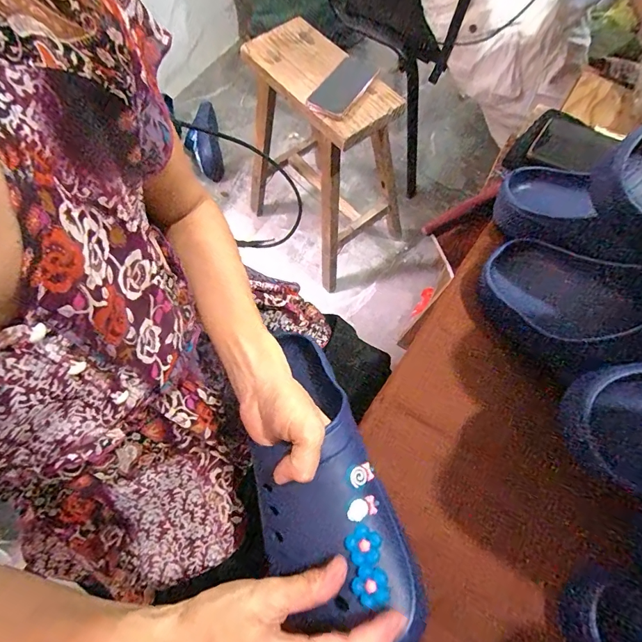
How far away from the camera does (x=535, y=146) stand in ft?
1.578

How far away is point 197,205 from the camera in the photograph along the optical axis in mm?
383

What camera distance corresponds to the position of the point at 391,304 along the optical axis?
1.182 m

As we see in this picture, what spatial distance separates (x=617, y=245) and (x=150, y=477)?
20.05 inches

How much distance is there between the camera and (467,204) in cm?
53.0

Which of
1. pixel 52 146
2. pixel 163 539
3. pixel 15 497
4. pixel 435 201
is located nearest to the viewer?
pixel 52 146

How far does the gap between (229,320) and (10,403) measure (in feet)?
0.530

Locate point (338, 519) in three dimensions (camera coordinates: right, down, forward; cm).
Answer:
(1.2, 14.4, 28.3)

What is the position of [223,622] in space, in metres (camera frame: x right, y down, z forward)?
(-0.059, 0.183, 0.236)

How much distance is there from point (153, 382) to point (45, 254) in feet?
0.481

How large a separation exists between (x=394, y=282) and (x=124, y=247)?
996mm

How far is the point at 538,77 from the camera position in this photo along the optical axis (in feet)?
2.841

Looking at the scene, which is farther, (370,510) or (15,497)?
(15,497)

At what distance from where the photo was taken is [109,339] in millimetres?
273

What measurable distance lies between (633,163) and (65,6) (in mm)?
405

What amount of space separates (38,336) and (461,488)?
1.183 feet

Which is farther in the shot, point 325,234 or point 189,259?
point 325,234

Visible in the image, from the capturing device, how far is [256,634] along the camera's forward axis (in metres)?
0.227

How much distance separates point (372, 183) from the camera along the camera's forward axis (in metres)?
1.350

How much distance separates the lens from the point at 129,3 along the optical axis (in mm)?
237

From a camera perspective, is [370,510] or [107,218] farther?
[370,510]

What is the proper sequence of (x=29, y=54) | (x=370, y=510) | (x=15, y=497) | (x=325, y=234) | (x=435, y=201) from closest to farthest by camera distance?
1. (x=29, y=54)
2. (x=370, y=510)
3. (x=15, y=497)
4. (x=325, y=234)
5. (x=435, y=201)

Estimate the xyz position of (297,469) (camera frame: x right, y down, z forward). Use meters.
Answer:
(-0.016, 0.102, 0.267)
